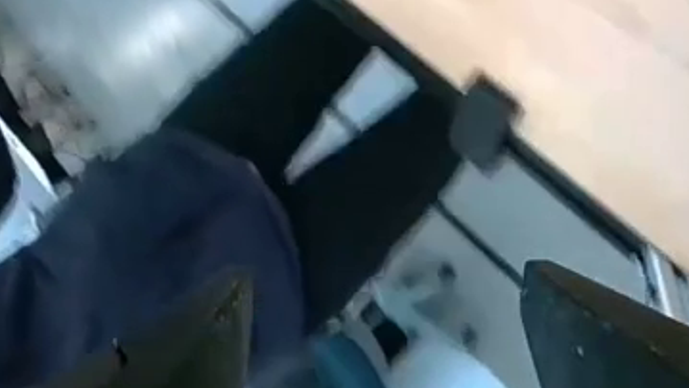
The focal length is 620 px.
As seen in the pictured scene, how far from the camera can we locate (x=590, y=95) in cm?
23.5

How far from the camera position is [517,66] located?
253 mm

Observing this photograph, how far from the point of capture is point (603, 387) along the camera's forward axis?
82mm

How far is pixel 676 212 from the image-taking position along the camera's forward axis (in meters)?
0.242

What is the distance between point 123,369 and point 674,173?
0.221m

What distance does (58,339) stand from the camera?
54.6cm

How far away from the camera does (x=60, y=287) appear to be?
562 millimetres

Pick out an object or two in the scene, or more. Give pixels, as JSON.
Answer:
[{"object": "person", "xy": [35, 273]}]

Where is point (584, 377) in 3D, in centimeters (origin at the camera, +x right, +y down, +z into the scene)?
(3.3, 2.5, 8.6)

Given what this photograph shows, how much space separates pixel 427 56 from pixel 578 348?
22.3cm

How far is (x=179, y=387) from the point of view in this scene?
69 mm

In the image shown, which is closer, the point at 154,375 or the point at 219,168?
the point at 154,375

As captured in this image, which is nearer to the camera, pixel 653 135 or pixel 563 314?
pixel 563 314

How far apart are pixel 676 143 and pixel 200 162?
0.483 metres

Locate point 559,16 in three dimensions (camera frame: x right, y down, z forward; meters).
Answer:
(0.077, -0.063, 0.222)

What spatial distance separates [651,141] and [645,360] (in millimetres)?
179

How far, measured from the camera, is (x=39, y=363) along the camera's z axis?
0.536 m

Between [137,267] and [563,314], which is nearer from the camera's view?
[563,314]
